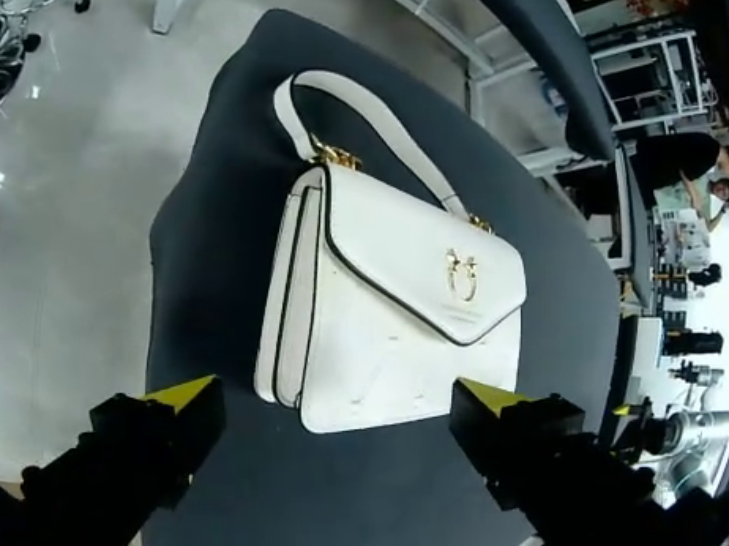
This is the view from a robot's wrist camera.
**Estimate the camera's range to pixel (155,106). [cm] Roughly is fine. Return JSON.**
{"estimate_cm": 74}

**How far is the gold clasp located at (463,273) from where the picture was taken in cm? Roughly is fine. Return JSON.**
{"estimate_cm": 20}

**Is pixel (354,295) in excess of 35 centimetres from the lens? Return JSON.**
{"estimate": false}

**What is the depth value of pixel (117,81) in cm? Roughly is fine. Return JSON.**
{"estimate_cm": 66}

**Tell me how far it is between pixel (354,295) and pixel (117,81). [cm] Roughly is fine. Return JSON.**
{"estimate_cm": 105}

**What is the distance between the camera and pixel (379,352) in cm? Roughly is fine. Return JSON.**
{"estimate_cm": 16}

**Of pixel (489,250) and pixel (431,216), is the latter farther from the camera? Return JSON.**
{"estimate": false}

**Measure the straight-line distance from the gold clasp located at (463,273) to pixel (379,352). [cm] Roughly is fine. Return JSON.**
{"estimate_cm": 8}

